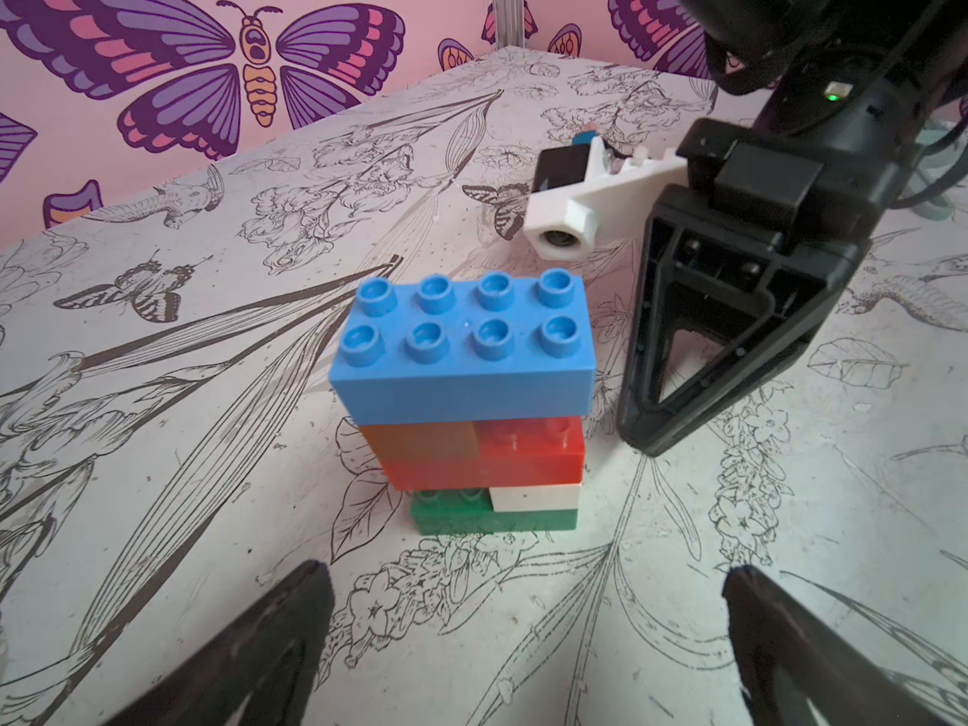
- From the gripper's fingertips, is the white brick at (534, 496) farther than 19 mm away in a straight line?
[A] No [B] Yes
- B
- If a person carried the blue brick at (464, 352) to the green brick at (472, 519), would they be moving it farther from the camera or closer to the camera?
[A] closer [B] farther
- B
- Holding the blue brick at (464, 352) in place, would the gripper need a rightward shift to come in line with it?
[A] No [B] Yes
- A
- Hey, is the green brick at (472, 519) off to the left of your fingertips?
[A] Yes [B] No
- A
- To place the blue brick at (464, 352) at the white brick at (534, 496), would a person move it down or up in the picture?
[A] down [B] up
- A
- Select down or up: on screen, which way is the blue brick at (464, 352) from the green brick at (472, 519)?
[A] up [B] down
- A
